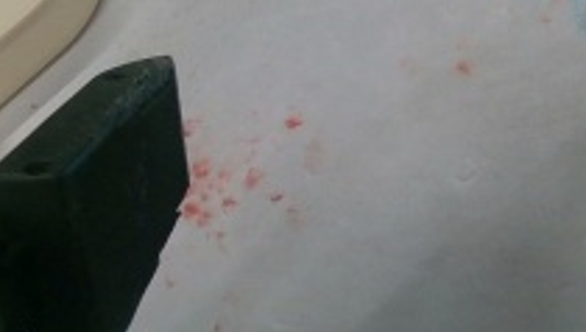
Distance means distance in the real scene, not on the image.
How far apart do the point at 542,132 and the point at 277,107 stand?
0.069 meters

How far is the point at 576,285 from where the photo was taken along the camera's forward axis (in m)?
0.115

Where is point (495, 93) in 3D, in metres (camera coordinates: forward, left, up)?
(0.140, -0.049, 0.017)

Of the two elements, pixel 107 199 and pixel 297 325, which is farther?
pixel 297 325

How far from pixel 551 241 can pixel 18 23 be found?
16.5 cm

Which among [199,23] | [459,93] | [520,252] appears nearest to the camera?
[520,252]

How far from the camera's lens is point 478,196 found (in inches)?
5.16

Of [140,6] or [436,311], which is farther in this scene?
[140,6]

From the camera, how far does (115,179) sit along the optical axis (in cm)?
8.7

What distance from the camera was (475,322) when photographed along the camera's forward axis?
120mm

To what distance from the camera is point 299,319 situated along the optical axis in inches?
5.34

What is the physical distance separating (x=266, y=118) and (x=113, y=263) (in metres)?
0.085

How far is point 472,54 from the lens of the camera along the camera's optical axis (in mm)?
148

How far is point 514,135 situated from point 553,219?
0.022 m

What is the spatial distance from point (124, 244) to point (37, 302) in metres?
0.013

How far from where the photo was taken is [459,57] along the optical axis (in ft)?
0.488

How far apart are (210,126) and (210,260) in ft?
0.128

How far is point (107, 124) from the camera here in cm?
8.7

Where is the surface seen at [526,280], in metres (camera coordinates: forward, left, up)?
(0.119, -0.047, -0.023)

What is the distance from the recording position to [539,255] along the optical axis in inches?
4.74

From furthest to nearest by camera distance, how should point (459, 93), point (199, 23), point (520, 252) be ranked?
point (199, 23), point (459, 93), point (520, 252)

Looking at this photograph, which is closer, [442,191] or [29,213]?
[29,213]

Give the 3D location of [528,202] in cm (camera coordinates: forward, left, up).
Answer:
(12.6, -5.1, -0.8)
